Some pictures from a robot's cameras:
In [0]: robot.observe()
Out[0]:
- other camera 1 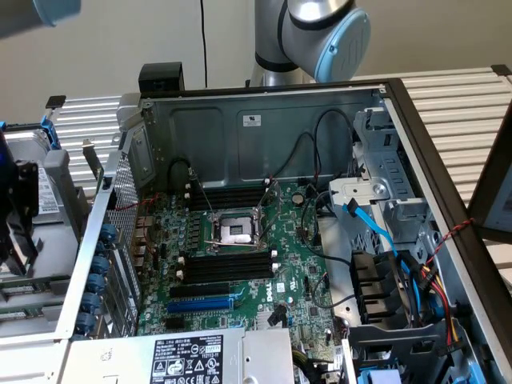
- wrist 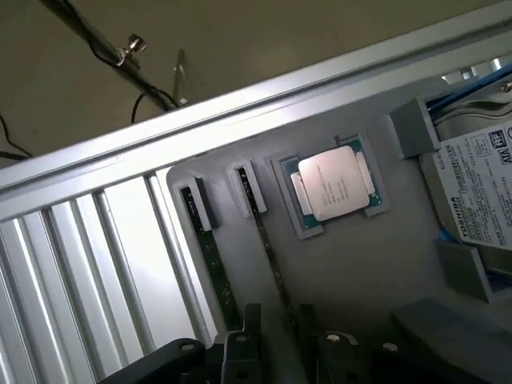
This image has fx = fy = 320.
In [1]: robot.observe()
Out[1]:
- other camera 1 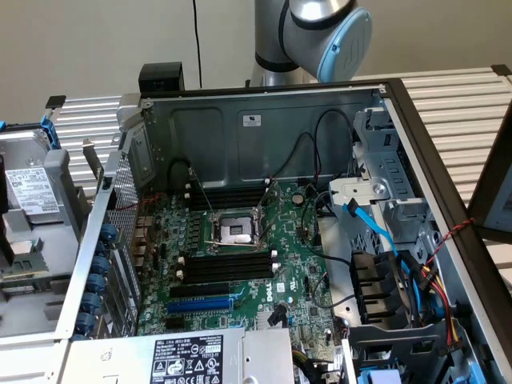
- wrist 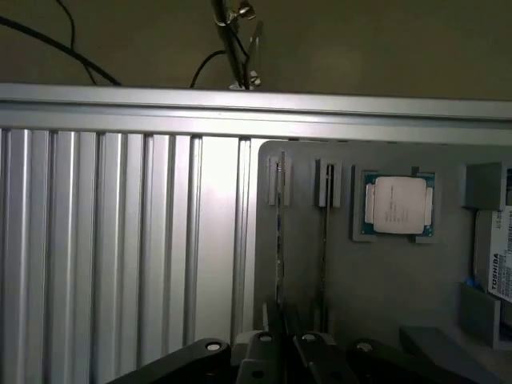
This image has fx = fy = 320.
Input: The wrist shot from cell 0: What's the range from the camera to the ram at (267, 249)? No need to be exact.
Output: Approx. 9 inches.
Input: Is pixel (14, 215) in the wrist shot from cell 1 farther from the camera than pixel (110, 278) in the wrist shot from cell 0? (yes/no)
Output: Yes.
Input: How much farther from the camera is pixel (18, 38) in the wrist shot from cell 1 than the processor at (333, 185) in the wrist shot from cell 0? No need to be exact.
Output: 37 inches.
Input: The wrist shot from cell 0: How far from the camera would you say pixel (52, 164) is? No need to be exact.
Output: Approx. 9 inches.
